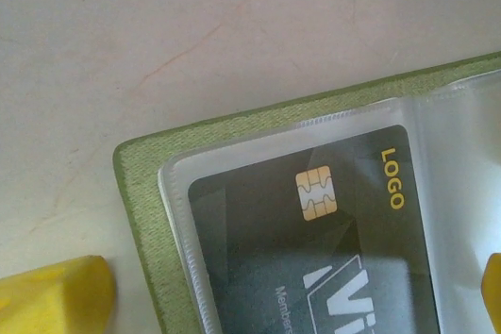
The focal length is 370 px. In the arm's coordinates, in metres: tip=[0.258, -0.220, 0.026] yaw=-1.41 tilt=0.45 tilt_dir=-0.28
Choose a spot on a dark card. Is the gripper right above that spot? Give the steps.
Dark card: pixel (309, 230)
Where the gripper would land: (296, 274)
Error right in the image ≈ 0.002 m
Error up in the image ≈ 0.013 m
Image right, in the arm's axes = (cos(yaw), sin(yaw)) = (cos(-1.41), sin(-1.41)) = (0.160, -0.987)
Image up, in the arm's axes = (-sin(yaw), cos(yaw)) = (0.987, 0.160)
Move = error right * image right + error up * image up = 0.002 * (0.160, -0.987) + 0.013 * (0.987, 0.160) = (0.013, 0.000) m
Goal = tip + move = (0.258, -0.220) + (0.013, 0.000) = (0.271, -0.220) m
Length of the move = sqrt(0.013^2 + 0.000^2) = 0.013 m
Lined up (within 0.02 m)? 0.013 < 0.02, so yes
